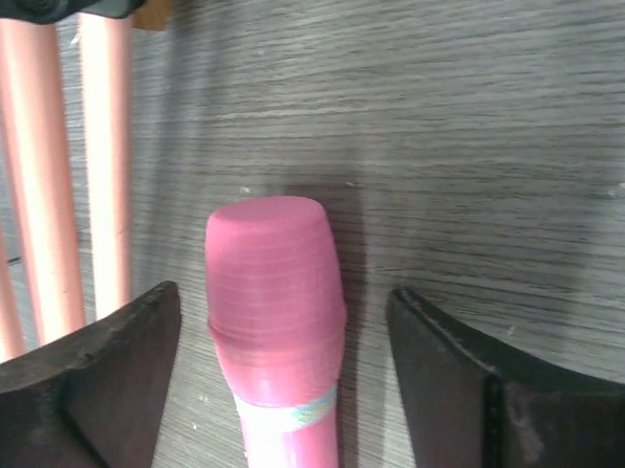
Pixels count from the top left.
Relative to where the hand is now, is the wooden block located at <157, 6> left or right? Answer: left
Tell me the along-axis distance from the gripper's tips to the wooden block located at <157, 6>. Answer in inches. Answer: 3.6 inches
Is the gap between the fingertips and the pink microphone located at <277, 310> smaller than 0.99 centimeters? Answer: no
